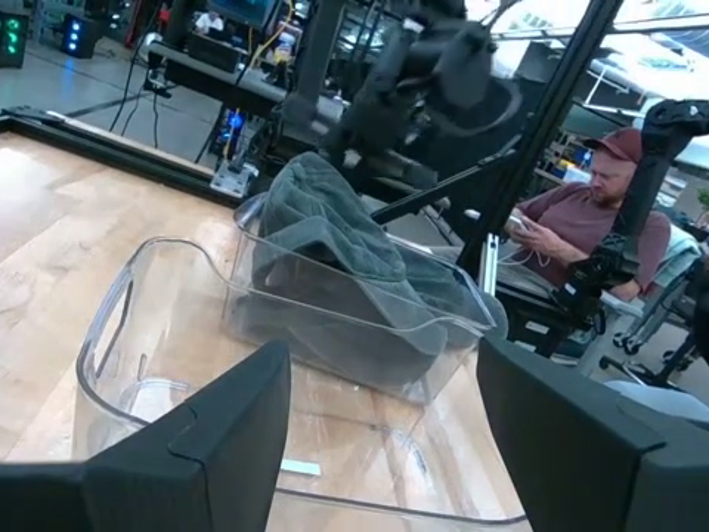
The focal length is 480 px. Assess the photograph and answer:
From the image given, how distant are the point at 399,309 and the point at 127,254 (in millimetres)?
290

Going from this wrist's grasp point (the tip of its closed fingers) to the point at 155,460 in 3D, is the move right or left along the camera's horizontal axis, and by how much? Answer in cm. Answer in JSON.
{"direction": "left", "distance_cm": 2.9}

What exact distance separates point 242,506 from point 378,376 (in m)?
0.362

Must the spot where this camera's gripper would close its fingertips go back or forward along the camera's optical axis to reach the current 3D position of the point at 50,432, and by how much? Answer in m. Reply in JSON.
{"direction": "forward", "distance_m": 0.158}

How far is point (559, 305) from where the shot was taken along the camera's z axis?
94.4 cm

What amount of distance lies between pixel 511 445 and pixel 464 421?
1.273ft

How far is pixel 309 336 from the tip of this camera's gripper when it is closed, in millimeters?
293

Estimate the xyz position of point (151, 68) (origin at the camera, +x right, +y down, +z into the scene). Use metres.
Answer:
(-0.486, -0.471, 1.121)

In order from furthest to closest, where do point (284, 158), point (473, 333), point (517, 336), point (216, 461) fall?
point (517, 336) → point (284, 158) → point (473, 333) → point (216, 461)

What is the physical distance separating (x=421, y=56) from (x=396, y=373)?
0.294m

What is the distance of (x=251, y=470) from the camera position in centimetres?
7.4

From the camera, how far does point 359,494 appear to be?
322 millimetres

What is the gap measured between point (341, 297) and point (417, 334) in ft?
0.229

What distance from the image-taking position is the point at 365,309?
1.258 ft

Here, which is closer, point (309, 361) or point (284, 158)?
point (309, 361)

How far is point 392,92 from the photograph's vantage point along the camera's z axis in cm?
48.1

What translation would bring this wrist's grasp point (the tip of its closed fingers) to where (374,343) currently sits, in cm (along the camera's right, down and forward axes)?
(1.1, 4.5, 29.2)

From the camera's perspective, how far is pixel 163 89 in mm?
1177

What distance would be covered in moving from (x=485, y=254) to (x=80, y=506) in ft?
2.616

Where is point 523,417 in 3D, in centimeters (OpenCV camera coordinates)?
(3.0, 2.7, 8.5)

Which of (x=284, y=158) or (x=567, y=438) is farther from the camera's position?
(x=284, y=158)

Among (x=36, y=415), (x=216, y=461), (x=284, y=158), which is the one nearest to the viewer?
(x=216, y=461)

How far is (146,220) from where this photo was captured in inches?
22.59

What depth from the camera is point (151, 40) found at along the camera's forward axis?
3.585 feet

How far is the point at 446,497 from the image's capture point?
13.87 inches

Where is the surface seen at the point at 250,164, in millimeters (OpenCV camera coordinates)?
(-171, -165, 776)

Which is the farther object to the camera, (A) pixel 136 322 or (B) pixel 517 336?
(B) pixel 517 336
